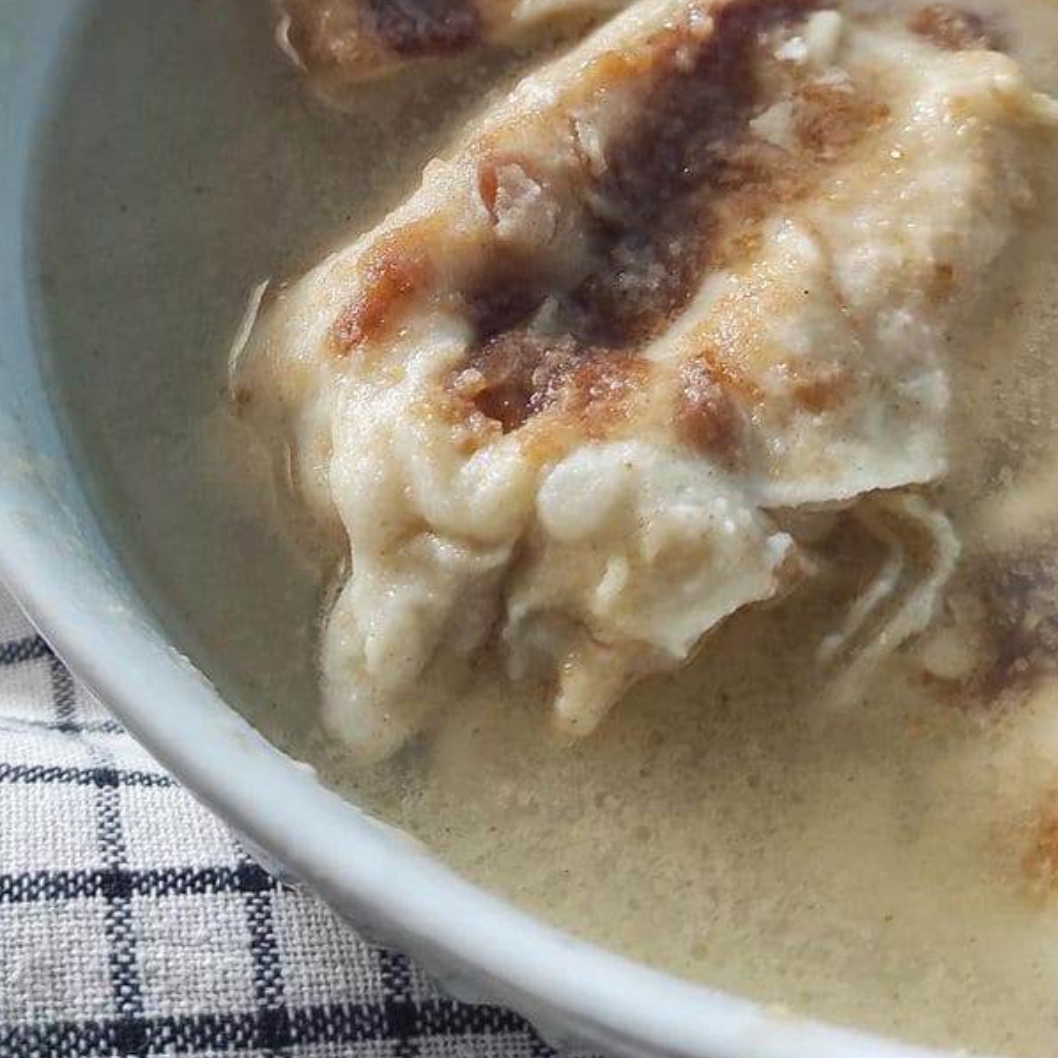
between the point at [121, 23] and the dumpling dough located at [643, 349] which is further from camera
the point at [121, 23]
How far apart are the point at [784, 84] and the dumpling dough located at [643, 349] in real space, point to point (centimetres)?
roughly 3.1 centimetres
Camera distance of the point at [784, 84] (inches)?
roughly 10.9 inches
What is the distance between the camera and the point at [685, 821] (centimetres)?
roughly 24.8 centimetres
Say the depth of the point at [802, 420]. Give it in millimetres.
roughly 253 millimetres
